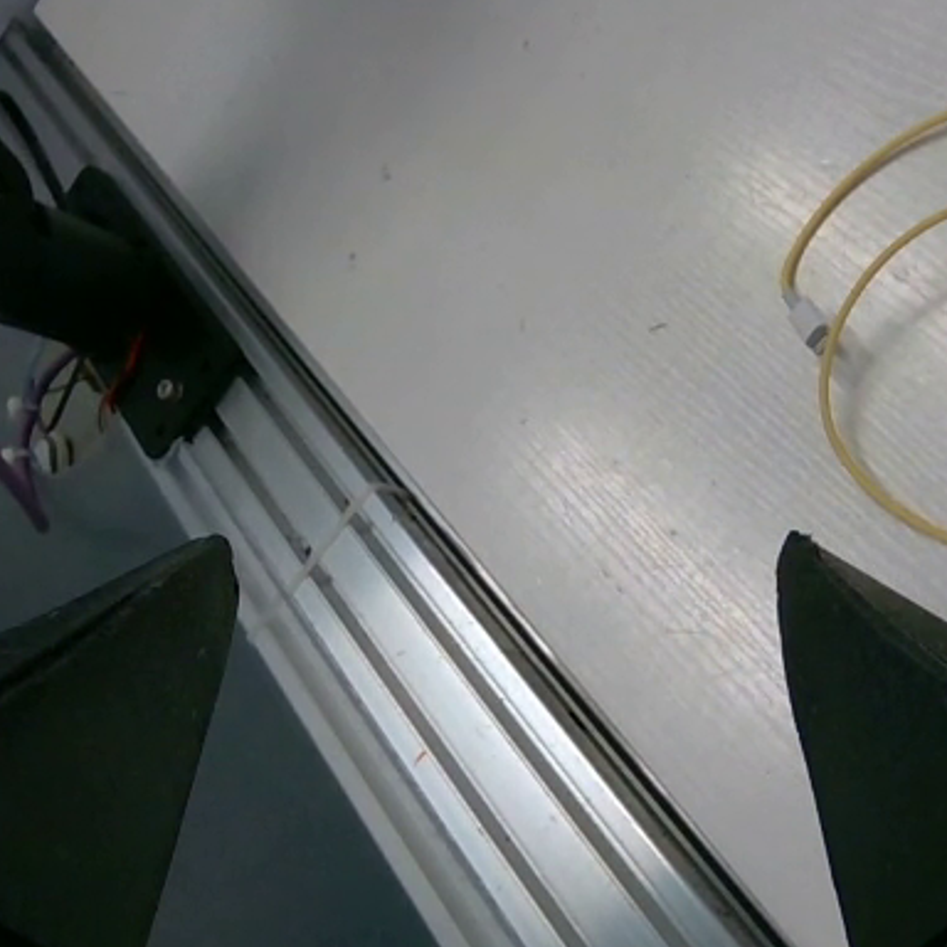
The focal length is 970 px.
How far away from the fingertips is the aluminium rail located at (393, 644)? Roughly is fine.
approx 9 inches
